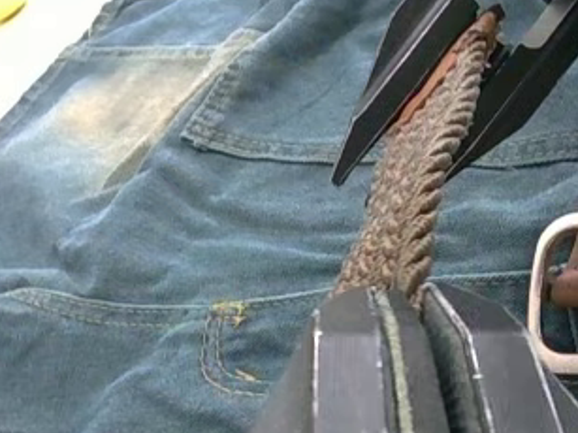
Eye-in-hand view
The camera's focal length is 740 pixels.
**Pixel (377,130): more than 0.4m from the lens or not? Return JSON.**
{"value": false}

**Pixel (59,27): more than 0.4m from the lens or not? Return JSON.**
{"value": true}

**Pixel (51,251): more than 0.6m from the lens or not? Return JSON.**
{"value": false}

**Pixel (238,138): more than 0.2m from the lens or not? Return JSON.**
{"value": true}

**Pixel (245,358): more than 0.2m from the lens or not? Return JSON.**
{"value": true}

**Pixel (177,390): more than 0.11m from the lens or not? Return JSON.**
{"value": true}

